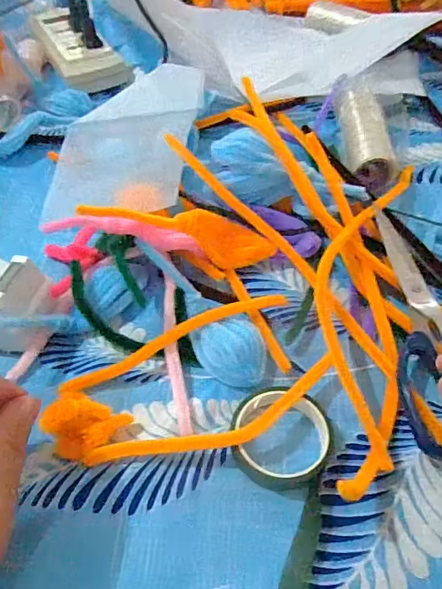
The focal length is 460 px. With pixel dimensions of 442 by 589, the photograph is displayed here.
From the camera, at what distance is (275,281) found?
320 millimetres

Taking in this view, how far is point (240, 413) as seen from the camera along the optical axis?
0.241 m

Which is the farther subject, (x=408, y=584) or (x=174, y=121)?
(x=174, y=121)

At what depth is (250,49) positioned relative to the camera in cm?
51.8

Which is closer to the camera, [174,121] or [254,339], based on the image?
[254,339]

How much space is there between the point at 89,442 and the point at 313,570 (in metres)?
0.124

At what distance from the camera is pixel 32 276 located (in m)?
0.280

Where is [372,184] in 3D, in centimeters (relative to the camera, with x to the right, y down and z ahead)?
(12.2, -8.8, 37.2)

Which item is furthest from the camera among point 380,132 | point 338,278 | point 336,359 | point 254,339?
point 380,132

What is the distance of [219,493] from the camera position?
0.226m

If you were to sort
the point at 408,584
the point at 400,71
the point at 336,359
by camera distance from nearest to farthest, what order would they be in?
the point at 408,584, the point at 336,359, the point at 400,71

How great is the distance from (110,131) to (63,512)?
315 mm

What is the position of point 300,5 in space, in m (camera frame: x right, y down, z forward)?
(0.099, -0.355, 0.580)

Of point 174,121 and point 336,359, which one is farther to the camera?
point 174,121

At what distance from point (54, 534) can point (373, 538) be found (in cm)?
15.2

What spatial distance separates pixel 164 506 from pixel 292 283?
16.6 centimetres

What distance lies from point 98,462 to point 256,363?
0.102 m

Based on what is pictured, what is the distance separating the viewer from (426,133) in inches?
17.37

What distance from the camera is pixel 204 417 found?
0.251 meters

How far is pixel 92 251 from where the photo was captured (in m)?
0.322

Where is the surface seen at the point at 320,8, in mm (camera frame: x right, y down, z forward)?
(117, -333, 550)

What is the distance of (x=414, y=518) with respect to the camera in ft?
0.713

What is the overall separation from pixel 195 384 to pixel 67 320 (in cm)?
9.1
